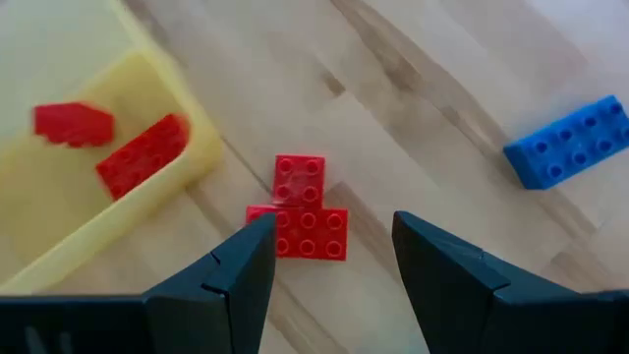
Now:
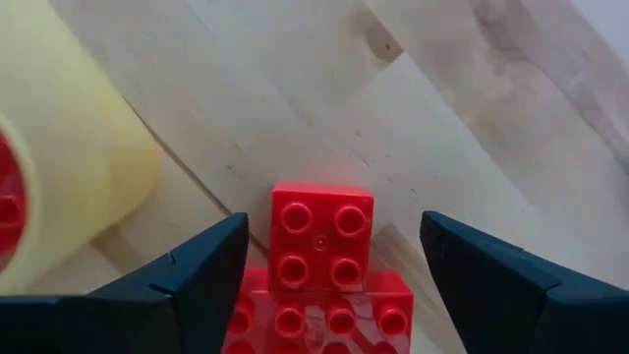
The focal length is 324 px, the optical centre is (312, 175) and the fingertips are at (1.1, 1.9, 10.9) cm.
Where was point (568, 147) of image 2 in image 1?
[443, 138]
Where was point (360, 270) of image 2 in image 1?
[317, 192]
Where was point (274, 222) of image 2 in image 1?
[275, 170]
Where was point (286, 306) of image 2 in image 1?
[280, 211]
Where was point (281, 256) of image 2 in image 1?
[277, 185]
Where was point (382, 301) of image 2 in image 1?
[330, 210]
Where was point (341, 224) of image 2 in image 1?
[308, 169]
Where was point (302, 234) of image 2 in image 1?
[288, 174]
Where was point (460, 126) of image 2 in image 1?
[378, 127]
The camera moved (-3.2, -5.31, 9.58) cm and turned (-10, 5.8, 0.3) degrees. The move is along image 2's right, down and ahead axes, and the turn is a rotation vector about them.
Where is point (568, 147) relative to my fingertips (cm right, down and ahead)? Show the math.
In image 1: (443, 138)
Lens distortion: small
With the camera's turn undone = (443, 138) rotated by (10, -5.8, -0.3) degrees = (410, 81)
Parallax in x = 410 - 568 = -158 px
Pixels from centre = 410 - 312 = 98 px
Depth = (focal length × move right - pixels from centre × move ahead) / parallax = (324 × (-3.2) - 98 × 9.58) / (-158) = (-1036.8 - 938.84) / (-158) = -1975.64 / (-158) = 12.5 cm
Right of the camera = (x - centre x) × depth / focal length = (568 - 312) × 12.5 / 324 = 9.9 cm
Down from the camera = (y - centre y) × depth / focal length = (147 - 175) × 12.5 / 324 = -1.1 cm
From the fingertips = (right, down, depth) - fingertips = (9.9, -1.1, 12.5) - (1.1, 1.9, 10.9) = (8.8, -3.0, 1.6) cm
Would the fingertips close on that exact spot? no
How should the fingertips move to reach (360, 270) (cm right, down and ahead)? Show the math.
In image 1: (317, 192)
Lens distortion: small
With the camera's turn undone = (317, 192) rotated by (10, -5.8, -0.3) degrees = (284, 135)
Parallax in y = 135 - 270 = -135 px
Pixels from centre = 135 - 175 = -40 px
Depth = (focal length × move down - pixels from centre × move ahead) / parallax = (324 × (-5.31) - (-40) × 9.58) / (-135) = (-1720.44 - (-383.2)) / (-135) = -1337.24 / (-135) = 9.9 cm
Right of the camera = (x - centre x) × depth / focal length = (360 - 312) × 9.9 / 324 = 1.5 cm
Down from the camera = (y - centre y) × depth / focal length = (270 - 175) × 9.9 / 324 = 2.9 cm
From the fingertips = (right, down, depth) - fingertips = (1.5, 2.9, 9.9) - (1.1, 1.9, 10.9) = (0.4, 1.0, -1.0) cm
Would the fingertips close on that exact spot? yes
